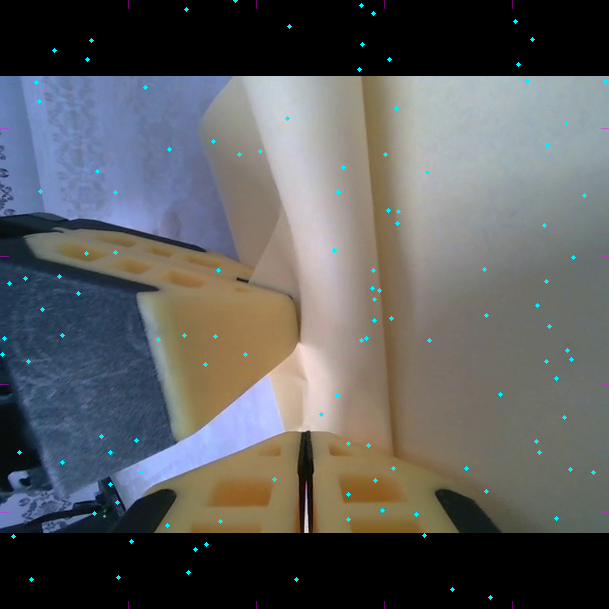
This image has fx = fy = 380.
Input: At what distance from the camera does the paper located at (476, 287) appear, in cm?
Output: 6.4 cm.
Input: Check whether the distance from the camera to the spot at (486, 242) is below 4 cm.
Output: No.
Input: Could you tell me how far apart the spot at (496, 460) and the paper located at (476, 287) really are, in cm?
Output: 3.1 cm.
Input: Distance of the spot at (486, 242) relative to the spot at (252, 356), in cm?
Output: 5.6 cm.
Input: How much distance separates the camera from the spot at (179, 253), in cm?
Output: 10.8 cm.
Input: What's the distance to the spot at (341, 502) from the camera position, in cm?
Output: 6.0 cm.
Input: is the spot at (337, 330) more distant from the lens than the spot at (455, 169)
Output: Yes.
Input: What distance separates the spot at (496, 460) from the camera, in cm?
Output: 6.6 cm.
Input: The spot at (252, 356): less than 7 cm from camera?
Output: No.
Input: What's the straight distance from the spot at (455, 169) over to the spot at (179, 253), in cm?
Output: 7.6 cm.
